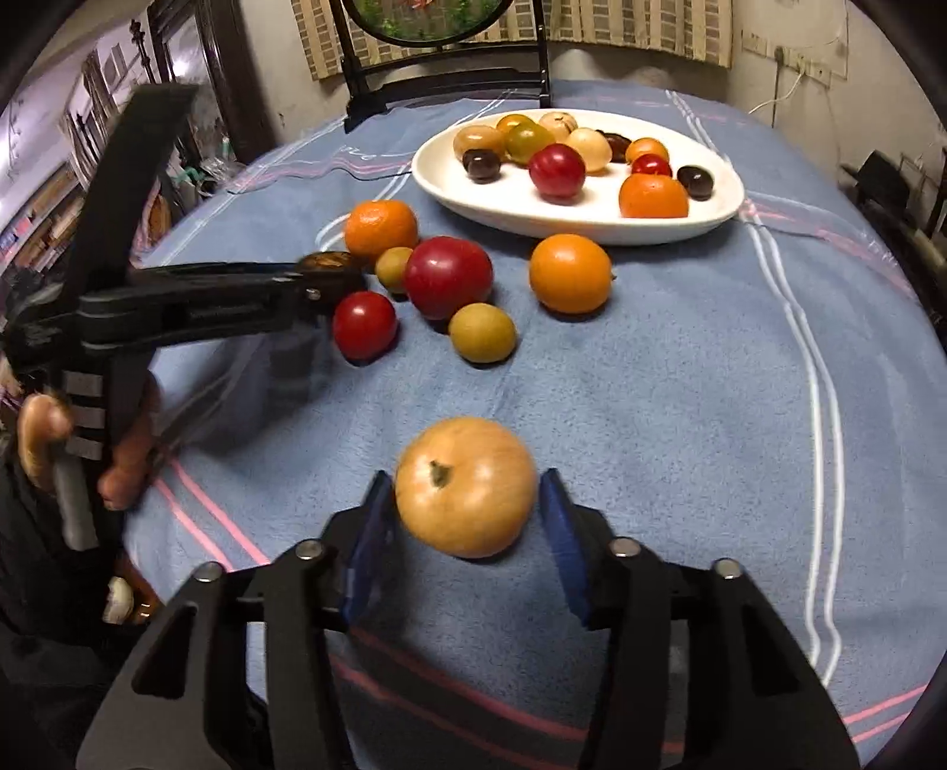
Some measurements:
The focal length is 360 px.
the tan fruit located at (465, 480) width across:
0.042 m
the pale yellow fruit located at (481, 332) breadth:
0.026 m
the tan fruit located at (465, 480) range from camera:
0.097 m
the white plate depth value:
0.164 m
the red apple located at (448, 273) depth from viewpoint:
0.152 m
